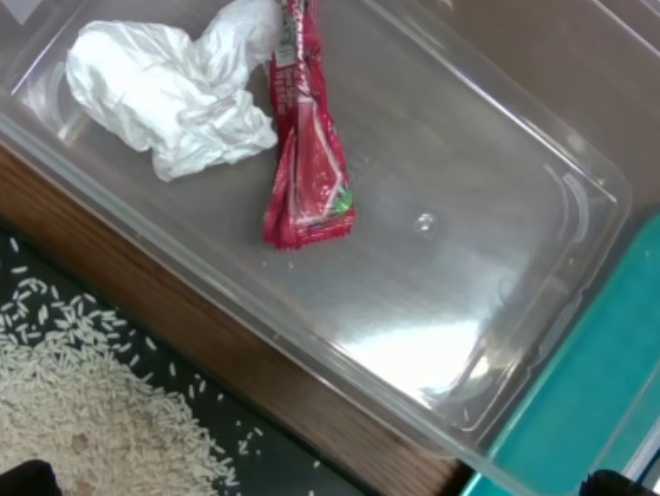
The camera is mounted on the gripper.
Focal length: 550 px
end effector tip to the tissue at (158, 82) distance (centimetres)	18.6
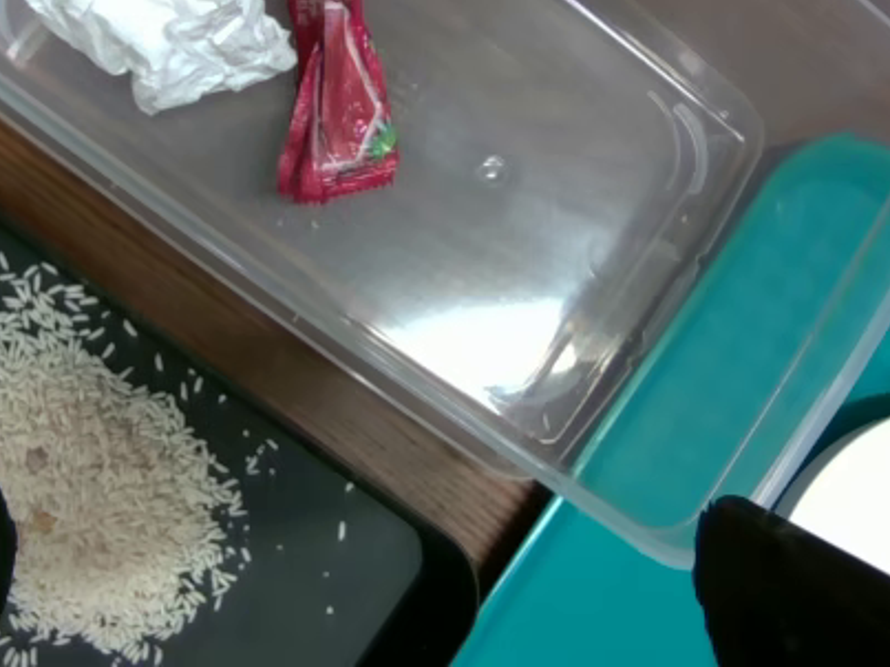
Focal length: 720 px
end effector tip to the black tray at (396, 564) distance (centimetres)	20.2
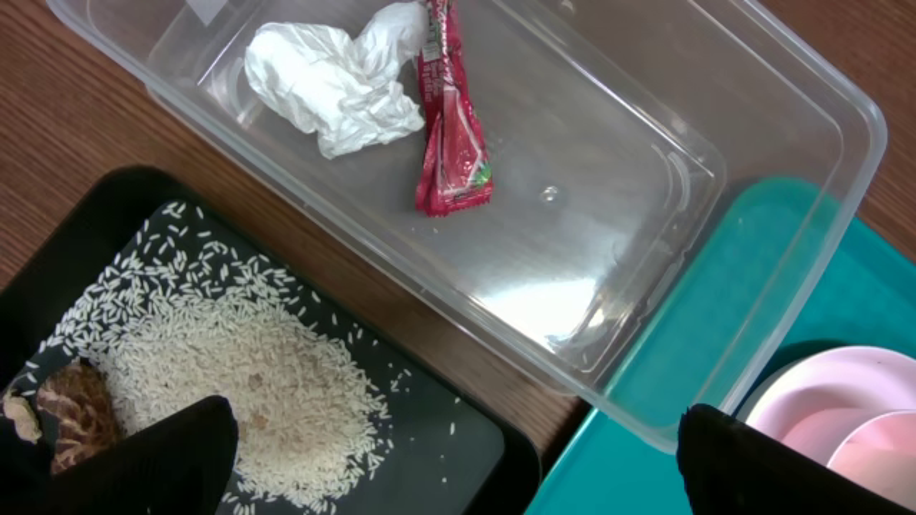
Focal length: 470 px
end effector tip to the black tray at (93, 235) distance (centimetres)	23.8
